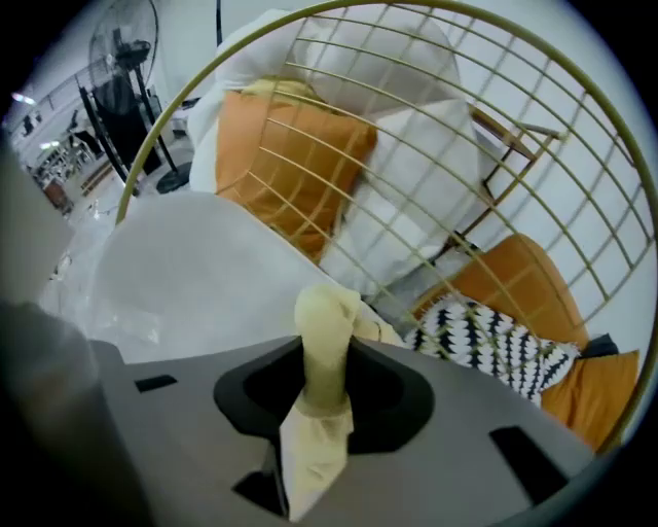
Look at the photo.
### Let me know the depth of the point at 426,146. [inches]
7.6 inches.

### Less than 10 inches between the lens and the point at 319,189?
No.

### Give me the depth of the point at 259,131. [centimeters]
24.3 centimeters.

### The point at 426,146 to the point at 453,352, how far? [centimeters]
37.0 centimeters.

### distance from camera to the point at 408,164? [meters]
0.237 meters.

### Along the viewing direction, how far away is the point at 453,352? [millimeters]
225 millimeters.

